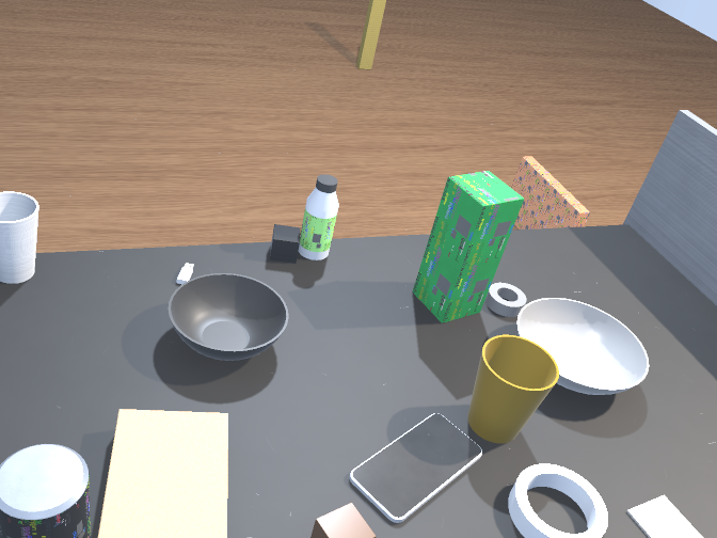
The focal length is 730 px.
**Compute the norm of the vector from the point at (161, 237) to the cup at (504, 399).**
Best guess: 160.7 cm.

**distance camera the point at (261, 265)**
It's about 106.1 cm away.

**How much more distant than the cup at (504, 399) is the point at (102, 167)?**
About 164.5 cm.

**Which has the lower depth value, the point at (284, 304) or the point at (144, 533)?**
Closer: the point at (144, 533)

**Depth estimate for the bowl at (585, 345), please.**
Estimated at 105.2 cm.

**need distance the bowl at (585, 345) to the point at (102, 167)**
Best guess: 190.2 cm.

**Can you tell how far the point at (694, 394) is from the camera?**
That's 102.3 cm.

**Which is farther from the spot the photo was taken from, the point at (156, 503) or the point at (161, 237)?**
The point at (161, 237), I'd say.

